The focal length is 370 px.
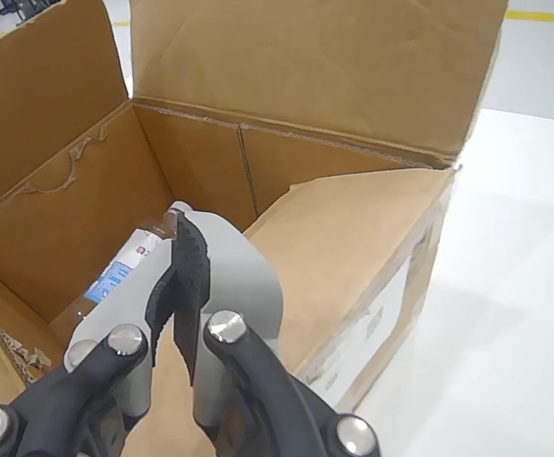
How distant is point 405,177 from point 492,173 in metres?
0.25

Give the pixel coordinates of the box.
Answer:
(379, 311)

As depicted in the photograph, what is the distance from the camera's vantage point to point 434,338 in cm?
32.6

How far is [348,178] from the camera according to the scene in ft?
0.86

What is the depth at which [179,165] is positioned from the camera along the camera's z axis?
0.40 metres

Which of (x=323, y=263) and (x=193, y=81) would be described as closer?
(x=323, y=263)

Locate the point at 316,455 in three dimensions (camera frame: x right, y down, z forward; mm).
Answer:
(7, 39, 64)

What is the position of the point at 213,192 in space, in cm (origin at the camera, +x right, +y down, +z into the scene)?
(-7.0, -3.8, 39.6)

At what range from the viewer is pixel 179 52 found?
312 millimetres

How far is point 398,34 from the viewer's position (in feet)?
0.72

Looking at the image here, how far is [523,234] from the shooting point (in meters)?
0.38

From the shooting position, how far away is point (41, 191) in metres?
0.31

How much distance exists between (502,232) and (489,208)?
0.03 meters

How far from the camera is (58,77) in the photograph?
0.962 ft

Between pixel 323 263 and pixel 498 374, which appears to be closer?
pixel 323 263

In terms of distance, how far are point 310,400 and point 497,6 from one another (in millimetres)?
205

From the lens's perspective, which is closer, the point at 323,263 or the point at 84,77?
the point at 323,263

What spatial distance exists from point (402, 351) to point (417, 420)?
52 mm
